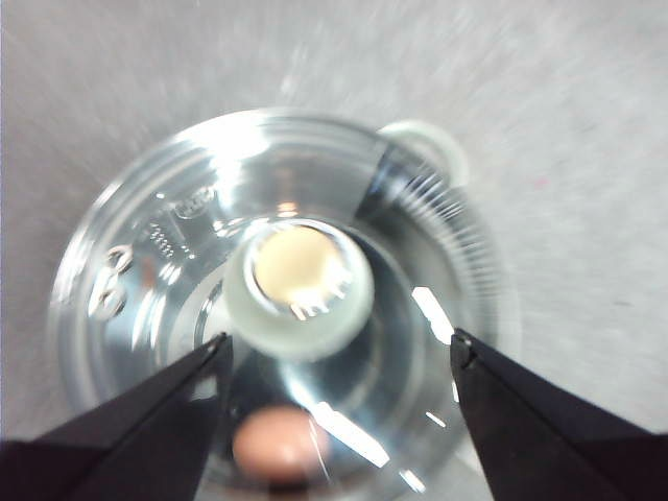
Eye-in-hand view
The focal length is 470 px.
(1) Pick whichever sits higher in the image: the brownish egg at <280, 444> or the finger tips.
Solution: the finger tips
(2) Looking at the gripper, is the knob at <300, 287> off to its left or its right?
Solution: left
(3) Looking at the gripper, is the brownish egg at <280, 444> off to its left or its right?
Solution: left
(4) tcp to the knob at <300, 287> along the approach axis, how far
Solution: 75 millimeters
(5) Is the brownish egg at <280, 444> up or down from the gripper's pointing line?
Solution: down
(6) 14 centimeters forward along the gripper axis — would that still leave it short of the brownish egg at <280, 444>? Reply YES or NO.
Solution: NO
